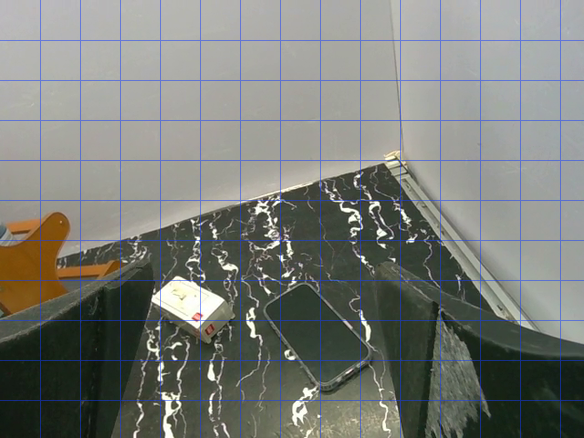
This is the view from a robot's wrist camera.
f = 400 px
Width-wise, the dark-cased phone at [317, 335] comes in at 2.9 inches.
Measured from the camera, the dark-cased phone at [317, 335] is 18.9 inches away.
